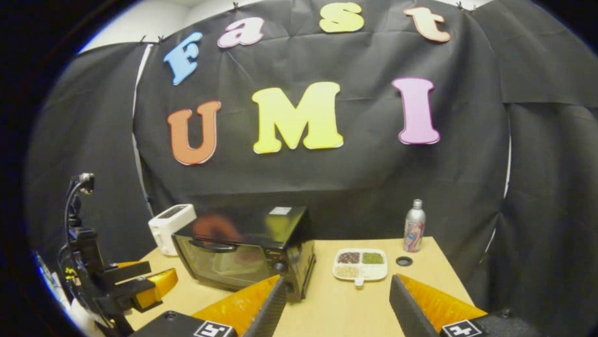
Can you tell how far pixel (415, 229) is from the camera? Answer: approx. 53.8 centimetres
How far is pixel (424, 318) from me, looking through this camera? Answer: approx. 6.3 centimetres
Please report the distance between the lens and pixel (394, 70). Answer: approx. 69.3 centimetres
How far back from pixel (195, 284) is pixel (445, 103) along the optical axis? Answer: approx. 13.6 centimetres
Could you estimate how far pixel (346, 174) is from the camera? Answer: approx. 76.6 centimetres
